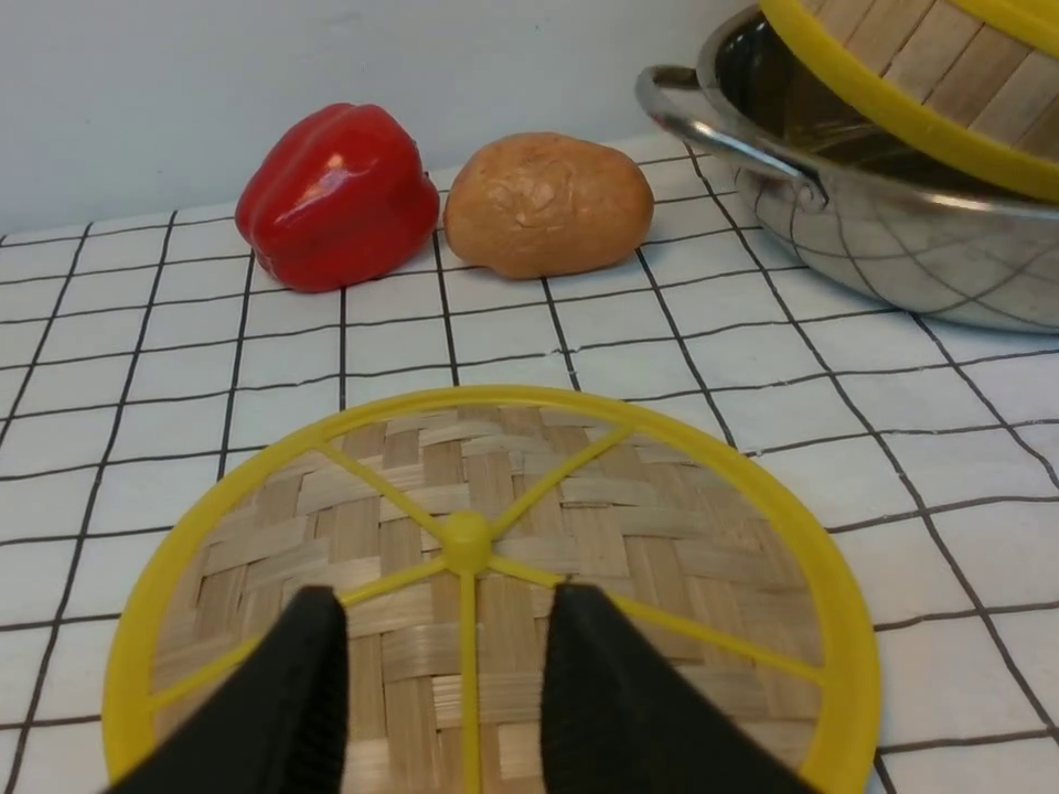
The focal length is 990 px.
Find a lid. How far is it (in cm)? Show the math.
Location: (457, 497)
Edges: (135, 590), (855, 590)
Size in the image = 855 - 135 = 720 px
True size ~ 20.5 cm
Distance = focal length * true size / size in the image = 990 * 20.5 / 720 = 28.2 cm
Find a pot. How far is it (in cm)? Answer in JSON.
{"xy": [981, 257], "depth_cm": 33.0}
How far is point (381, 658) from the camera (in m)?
0.26
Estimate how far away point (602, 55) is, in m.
0.53
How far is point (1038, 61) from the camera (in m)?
0.32
